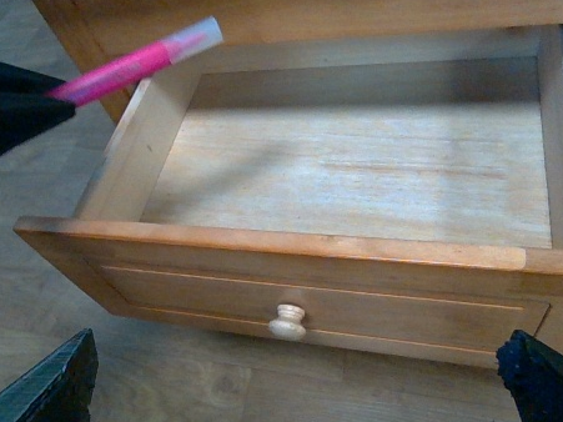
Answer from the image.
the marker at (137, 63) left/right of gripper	left
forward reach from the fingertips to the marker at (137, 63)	227 mm
